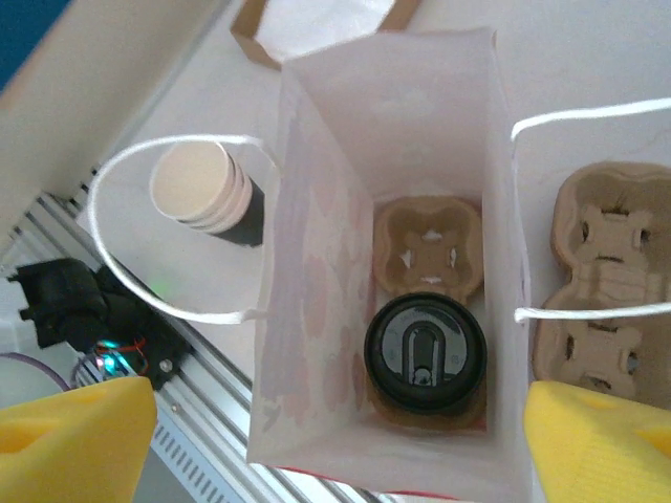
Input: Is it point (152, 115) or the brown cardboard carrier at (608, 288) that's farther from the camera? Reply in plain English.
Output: Farther: point (152, 115)
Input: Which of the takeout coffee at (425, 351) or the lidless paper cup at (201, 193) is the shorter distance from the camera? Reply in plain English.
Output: The takeout coffee sits closer.
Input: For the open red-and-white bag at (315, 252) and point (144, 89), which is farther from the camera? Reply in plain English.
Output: Point (144, 89) is farther.
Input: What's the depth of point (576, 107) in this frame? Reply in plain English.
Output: Estimated at 436 mm.
